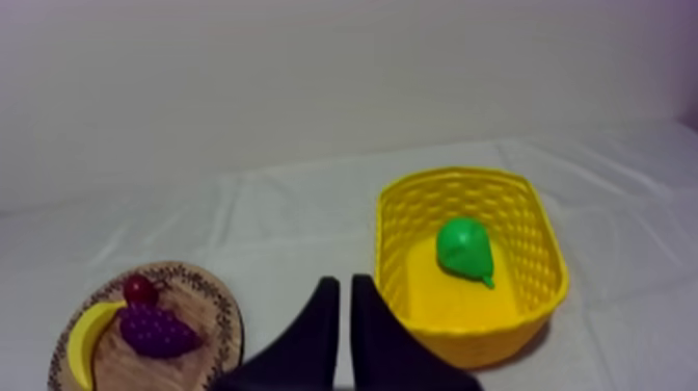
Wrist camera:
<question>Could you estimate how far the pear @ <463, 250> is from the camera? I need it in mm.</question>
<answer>436 millimetres from the camera.</answer>
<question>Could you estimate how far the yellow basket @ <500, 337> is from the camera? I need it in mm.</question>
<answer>306 millimetres from the camera.</answer>
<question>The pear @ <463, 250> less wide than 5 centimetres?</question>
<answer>No</answer>
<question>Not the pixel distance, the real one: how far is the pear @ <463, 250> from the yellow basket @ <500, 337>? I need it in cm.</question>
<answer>Somewhere around 14 centimetres.</answer>
